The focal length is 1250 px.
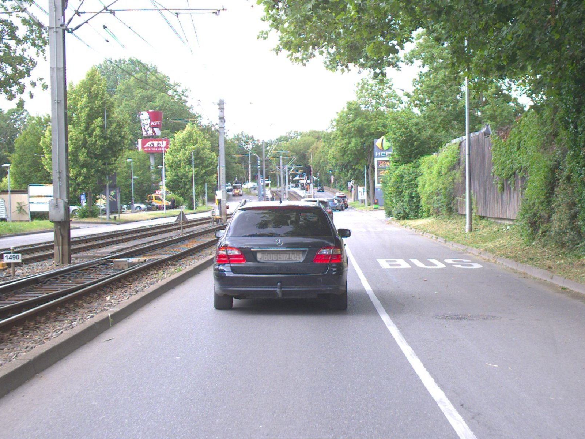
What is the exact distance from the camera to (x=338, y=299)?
15.8 meters

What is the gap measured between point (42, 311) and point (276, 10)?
23.3 ft

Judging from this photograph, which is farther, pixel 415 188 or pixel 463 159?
pixel 415 188

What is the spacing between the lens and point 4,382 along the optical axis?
9521 millimetres

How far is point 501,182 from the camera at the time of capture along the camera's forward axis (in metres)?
43.3

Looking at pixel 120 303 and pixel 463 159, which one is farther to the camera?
pixel 463 159

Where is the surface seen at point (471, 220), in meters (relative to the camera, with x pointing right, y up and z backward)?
(7.20, -0.02, -50.14)

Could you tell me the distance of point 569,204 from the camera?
26302mm

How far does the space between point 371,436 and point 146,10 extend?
900 inches

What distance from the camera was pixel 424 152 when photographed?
236 ft

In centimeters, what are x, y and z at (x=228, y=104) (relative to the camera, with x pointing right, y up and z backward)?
(-385, 690, -7579)

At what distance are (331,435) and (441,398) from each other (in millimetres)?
1763

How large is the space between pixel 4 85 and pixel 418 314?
39.3 metres

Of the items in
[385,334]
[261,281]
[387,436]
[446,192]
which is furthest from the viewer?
[446,192]

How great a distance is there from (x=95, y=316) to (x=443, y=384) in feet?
22.1

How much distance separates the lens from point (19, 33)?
177 ft

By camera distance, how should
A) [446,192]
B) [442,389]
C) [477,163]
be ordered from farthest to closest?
[446,192], [477,163], [442,389]

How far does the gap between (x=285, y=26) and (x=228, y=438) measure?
1636 centimetres

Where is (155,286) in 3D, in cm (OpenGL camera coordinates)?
(-220, -107, -2017)

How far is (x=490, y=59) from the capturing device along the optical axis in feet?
80.4

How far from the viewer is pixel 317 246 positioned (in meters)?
15.4

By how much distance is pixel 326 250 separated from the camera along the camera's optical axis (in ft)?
50.5

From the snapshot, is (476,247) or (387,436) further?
(476,247)
